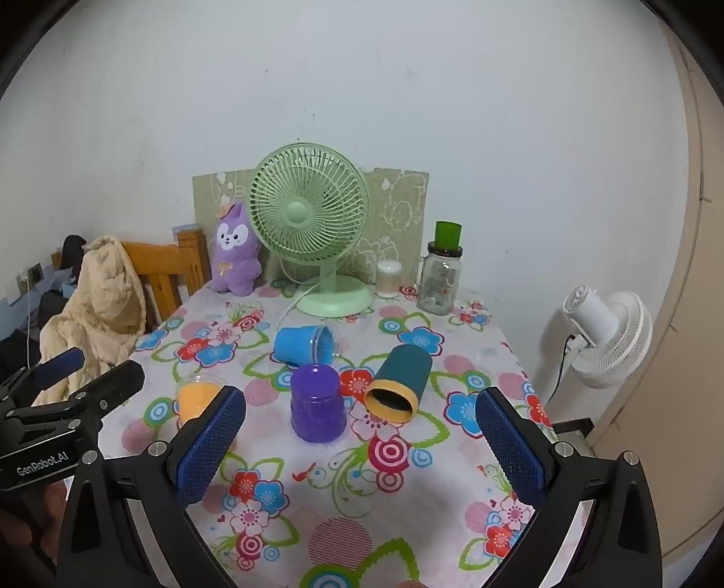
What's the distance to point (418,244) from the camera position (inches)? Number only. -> 25.6
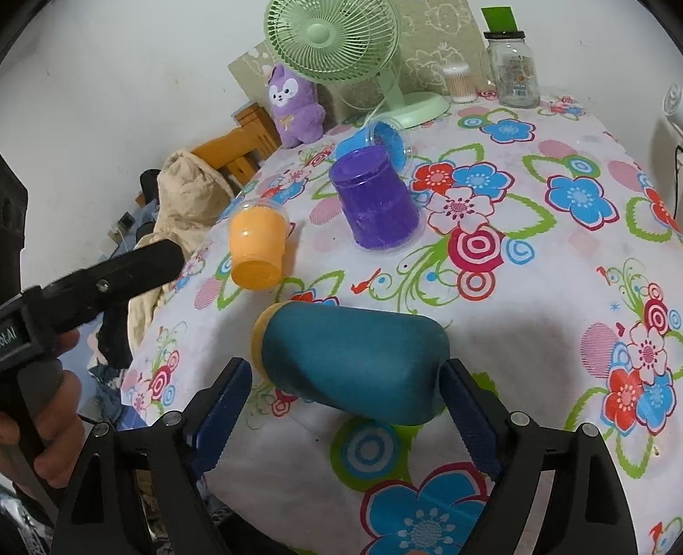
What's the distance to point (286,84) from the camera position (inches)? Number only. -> 19.5
